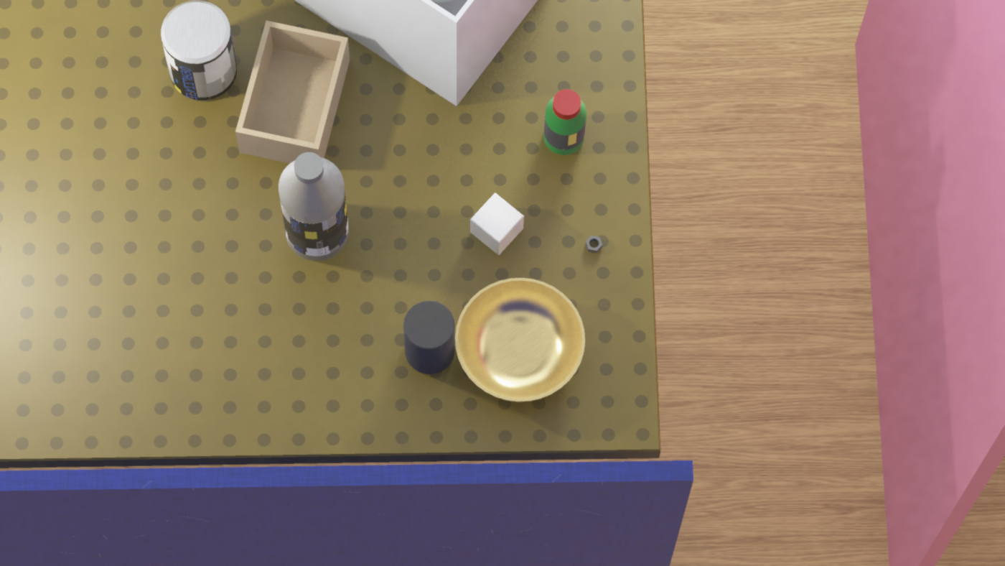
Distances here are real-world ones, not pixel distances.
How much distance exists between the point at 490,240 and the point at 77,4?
54.3 cm

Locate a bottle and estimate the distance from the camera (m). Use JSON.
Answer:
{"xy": [565, 123], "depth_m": 3.137}

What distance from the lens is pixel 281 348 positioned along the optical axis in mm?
3129

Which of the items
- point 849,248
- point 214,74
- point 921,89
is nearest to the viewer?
point 214,74

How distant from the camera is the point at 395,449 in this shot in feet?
10.147

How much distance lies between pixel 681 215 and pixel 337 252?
35.33 inches

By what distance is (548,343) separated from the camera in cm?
313.0

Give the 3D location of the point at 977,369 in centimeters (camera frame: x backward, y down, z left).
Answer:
(-314.4, 9.3, -51.0)

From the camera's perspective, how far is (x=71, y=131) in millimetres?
3209

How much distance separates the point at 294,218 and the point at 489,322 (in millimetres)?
244

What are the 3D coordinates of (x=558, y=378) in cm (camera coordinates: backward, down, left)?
(-310.3, 10.1, -5.9)

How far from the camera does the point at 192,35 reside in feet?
10.266

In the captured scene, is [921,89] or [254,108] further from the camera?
[921,89]

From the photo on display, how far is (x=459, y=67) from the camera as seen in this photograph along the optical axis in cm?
313.9

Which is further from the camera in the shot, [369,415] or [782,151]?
[782,151]

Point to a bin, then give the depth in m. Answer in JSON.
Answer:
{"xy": [292, 93], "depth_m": 3.224}

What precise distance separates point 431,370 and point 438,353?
0.053 meters

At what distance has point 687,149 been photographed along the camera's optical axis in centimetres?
398.4

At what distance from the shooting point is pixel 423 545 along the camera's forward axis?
3026mm
